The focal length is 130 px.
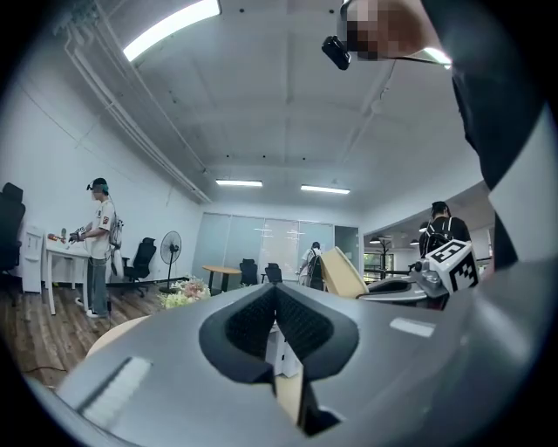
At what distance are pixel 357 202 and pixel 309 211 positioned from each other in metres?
1.935

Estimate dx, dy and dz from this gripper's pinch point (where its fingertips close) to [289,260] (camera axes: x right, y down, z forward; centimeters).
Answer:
(32.8, 113.4, 382.7)

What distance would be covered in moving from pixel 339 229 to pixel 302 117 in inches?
146.35

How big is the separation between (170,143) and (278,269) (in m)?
4.607

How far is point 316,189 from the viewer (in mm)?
3143

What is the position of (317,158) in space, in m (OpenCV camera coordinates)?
(1.106, -1.771, 3.375)

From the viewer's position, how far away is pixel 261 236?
416.0cm

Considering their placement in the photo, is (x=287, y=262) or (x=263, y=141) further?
(x=287, y=262)

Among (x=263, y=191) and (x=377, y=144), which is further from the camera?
(x=263, y=191)

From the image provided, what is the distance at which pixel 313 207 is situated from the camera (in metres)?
4.414

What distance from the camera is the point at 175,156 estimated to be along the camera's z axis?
2933 mm

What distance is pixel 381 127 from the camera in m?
2.104

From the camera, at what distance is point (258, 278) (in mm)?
3776

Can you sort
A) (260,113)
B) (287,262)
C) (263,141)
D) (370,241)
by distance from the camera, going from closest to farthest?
(260,113) → (263,141) → (287,262) → (370,241)

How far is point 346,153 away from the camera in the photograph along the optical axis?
303.7 cm

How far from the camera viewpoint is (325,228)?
419.4 cm

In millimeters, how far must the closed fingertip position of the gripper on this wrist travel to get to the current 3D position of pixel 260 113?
3159

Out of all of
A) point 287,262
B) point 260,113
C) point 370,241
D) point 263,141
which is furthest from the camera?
point 370,241

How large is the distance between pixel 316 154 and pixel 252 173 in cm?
208.2

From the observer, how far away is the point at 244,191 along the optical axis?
4.633 meters

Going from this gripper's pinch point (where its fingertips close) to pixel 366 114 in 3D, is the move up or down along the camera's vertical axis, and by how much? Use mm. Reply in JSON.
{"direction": "up", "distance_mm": 2237}

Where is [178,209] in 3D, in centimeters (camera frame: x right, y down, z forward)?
(-297.1, -35.8, 336.9)

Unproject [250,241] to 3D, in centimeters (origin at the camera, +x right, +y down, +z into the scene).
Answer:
(-87.3, 61.9, 411.2)

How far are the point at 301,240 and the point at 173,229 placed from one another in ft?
12.718

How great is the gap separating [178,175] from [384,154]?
210.88 inches

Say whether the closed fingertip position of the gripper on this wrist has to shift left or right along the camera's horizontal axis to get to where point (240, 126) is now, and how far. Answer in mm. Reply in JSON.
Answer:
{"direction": "left", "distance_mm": 873}

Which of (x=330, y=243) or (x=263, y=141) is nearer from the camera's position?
(x=263, y=141)
